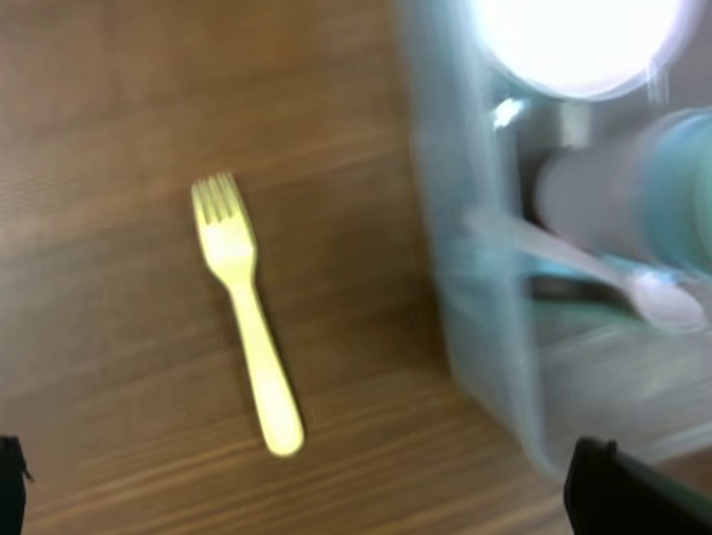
Identify the one closer to the camera: point <53, 499> or point <702, 513>.
Answer: Going with point <702, 513>.
Distance between point <702, 513> and point <627, 72> please
Round it.
Answer: roughly 10 inches
What's the as-the-crow-flies distance from point <39, 387> to point <70, 18>? Round it.
Answer: ~7 inches
From the camera, how far is point <79, 196>? Round it.
Answer: Its depth is about 11 inches.
For this image, determine the depth of point <70, 18>. Round it.
Answer: That's 10 inches.
